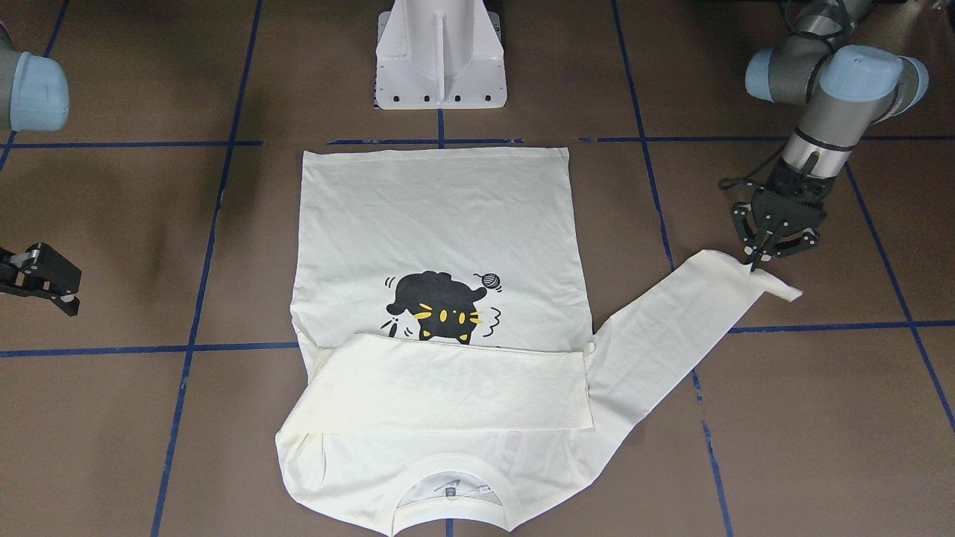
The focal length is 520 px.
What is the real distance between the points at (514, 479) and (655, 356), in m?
0.300
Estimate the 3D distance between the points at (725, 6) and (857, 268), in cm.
67.7
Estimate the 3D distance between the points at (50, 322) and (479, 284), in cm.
68.2
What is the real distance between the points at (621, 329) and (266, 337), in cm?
57.4
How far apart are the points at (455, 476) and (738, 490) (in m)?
0.415
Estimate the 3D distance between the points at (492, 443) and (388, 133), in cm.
61.1
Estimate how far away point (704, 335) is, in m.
0.851
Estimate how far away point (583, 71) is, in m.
1.094
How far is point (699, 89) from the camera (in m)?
1.079
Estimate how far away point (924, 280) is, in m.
0.921
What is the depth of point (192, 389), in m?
0.782
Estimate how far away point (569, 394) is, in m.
0.792
